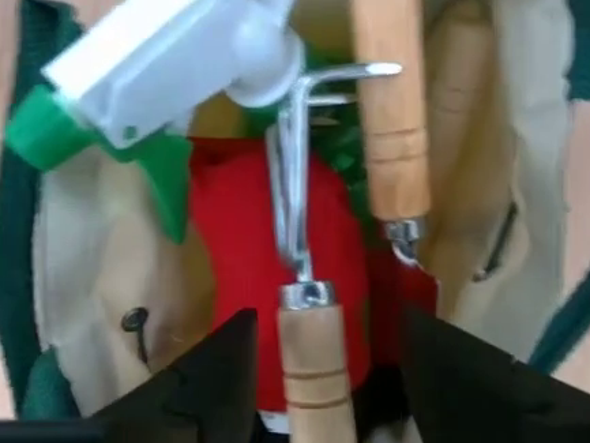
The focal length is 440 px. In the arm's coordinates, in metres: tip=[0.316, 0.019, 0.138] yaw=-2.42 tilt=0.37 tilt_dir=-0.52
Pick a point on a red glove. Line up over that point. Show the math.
Red glove: pixel (230, 199)
Where the gripper would land: (322, 321)
Offset right in the picture ≈ -0.028 m
Offset up in the picture ≈ 0.033 m
Picture right, in the arm's axes = (cos(yaw), sin(yaw)) = (cos(-2.42), sin(-2.42)) = (-0.751, -0.661)
Picture up, in the arm's axes = (-sin(yaw), cos(yaw)) = (0.661, -0.751)
Move = offset right × picture right + offset up × picture up = -0.028 × (-0.751, -0.661) + 0.033 × (0.661, -0.751) = (0.043, -0.006) m
New position = tip + move = (0.316, 0.019) + (0.043, -0.006) = (0.359, 0.013) m
Distance to move = √(0.043² + (-0.006)²) = 0.043 m
Lined up to begin with (within 0.02 m)? 0.043 ≥ 0.02, so no
